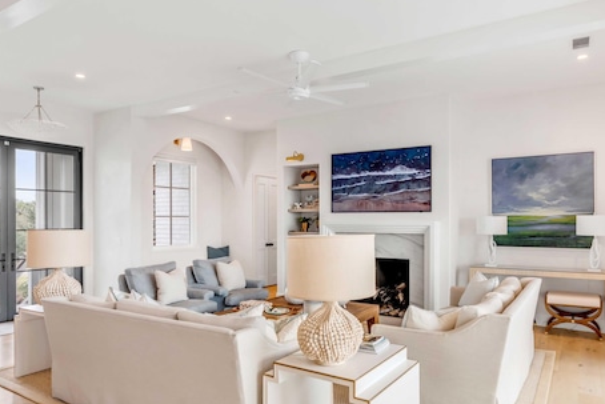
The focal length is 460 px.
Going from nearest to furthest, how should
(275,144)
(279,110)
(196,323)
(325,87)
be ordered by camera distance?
1. (196,323)
2. (325,87)
3. (279,110)
4. (275,144)

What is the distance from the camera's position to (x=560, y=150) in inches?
205

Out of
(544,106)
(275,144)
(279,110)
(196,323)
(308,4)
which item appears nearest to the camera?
(196,323)

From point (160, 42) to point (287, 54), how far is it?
1.11 meters

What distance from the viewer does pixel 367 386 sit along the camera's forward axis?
2.07 m

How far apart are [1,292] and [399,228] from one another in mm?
5043

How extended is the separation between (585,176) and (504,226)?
40.4 inches

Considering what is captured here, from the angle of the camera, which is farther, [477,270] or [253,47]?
[477,270]

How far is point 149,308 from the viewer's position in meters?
2.80

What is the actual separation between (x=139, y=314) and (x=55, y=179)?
441 cm

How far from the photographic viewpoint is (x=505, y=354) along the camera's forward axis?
2.59 m

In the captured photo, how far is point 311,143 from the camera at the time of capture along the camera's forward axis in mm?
6712

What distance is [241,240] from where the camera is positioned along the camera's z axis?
831 cm

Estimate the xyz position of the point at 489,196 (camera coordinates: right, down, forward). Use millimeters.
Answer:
(2338, -64, 5612)

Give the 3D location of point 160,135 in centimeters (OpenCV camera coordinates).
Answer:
(-205, -96, 678)

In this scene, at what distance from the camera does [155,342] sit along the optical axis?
2.53 meters

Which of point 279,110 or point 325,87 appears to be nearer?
point 325,87

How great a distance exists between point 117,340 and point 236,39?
102 inches

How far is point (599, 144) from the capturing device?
197 inches

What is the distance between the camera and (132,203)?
6326 millimetres

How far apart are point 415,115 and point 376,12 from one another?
2.58 m

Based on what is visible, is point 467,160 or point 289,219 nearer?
point 467,160

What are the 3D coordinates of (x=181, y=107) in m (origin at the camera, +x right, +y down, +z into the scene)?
(-1.52, -1.19, 5.90)
